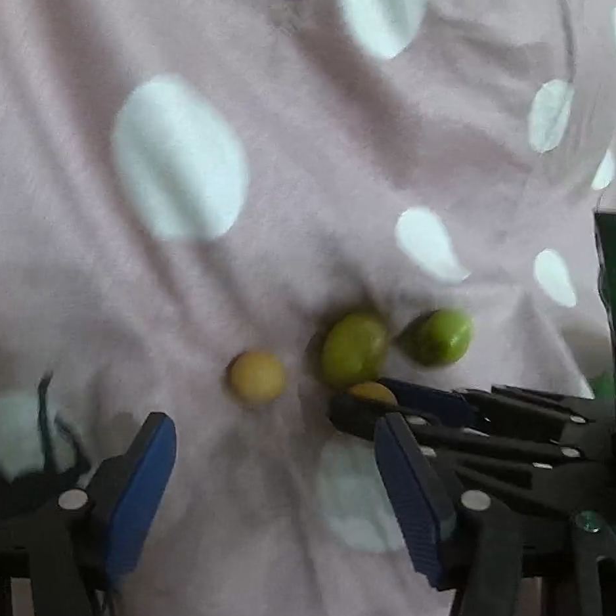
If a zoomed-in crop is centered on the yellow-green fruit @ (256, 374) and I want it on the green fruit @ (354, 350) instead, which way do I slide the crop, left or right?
right
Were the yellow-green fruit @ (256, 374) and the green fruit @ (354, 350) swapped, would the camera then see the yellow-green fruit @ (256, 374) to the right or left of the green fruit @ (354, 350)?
right
